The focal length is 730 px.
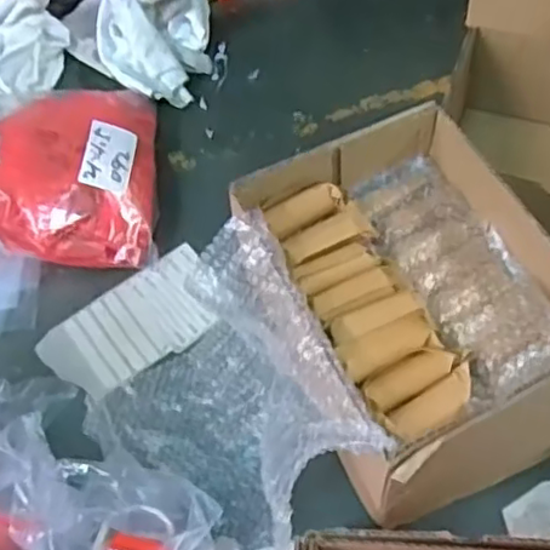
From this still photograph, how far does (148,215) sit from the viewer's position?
0.651 metres

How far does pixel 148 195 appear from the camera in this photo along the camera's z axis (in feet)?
2.164

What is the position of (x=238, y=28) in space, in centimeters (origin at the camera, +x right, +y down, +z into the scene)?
(-3.6, -24.6, 77.7)

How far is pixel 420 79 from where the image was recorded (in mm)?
719

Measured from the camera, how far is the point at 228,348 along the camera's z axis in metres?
0.554

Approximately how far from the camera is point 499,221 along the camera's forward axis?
44.3 cm

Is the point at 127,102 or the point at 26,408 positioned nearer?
the point at 26,408

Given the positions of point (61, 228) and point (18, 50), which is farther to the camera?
point (18, 50)

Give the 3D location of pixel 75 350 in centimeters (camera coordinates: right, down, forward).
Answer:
(-16.5, 6.4, 61.1)

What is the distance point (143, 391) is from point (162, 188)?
0.198 meters

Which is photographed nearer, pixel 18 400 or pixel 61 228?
pixel 18 400

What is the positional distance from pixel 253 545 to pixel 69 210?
0.313m

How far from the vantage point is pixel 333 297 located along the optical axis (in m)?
0.407

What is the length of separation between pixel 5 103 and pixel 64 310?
0.723ft

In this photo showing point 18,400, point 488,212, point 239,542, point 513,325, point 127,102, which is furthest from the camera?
point 127,102

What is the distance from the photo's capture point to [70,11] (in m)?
0.820

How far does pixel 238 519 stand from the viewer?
1.683 ft

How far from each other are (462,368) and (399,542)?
114mm

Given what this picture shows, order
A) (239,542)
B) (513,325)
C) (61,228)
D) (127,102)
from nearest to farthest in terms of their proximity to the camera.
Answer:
(513,325) → (239,542) → (61,228) → (127,102)

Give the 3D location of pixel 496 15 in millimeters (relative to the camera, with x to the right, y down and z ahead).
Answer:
(208, -241, 702)

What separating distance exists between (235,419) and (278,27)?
428mm

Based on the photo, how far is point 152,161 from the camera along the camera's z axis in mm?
677

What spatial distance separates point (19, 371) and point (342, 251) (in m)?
0.333
